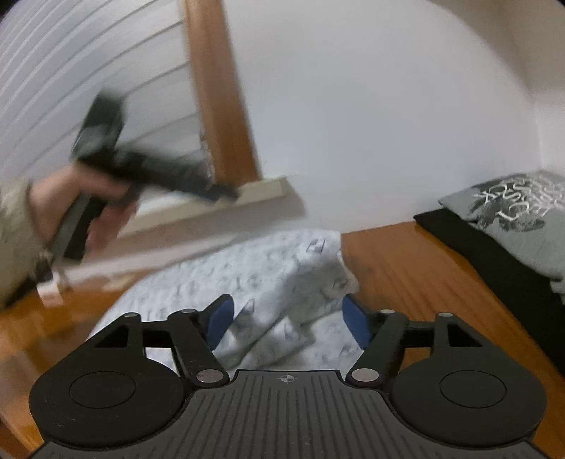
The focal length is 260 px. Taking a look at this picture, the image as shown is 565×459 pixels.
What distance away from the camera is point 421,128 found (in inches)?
14.54

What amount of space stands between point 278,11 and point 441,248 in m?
0.456

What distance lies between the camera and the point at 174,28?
34.5 cm

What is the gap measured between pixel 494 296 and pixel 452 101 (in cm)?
34.6

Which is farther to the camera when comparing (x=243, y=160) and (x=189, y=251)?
(x=189, y=251)

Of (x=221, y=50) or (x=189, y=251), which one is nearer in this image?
(x=221, y=50)

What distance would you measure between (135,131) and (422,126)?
0.544 m

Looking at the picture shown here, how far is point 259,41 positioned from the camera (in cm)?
34.6

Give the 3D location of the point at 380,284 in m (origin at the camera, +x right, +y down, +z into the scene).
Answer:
(0.104, 0.052, 0.284)

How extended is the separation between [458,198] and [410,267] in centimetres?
16.8

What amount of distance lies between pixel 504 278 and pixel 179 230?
0.490m

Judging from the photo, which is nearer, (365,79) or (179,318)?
(179,318)

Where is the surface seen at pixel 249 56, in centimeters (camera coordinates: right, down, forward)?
(-6.5, -30.0, 35.5)

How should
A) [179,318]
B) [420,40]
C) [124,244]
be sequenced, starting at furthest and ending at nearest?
1. [124,244]
2. [420,40]
3. [179,318]

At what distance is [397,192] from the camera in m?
0.404

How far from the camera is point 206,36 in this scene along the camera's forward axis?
33.9 centimetres

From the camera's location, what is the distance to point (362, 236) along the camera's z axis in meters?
0.426

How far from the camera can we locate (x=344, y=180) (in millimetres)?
407

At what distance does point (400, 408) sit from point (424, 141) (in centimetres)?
43.4

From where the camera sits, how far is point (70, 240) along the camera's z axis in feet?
0.602

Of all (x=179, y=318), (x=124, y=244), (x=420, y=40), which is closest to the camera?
(x=179, y=318)

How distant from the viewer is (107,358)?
0.054 metres

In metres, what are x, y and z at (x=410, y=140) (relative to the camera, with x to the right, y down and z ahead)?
(0.197, -0.161, 0.377)
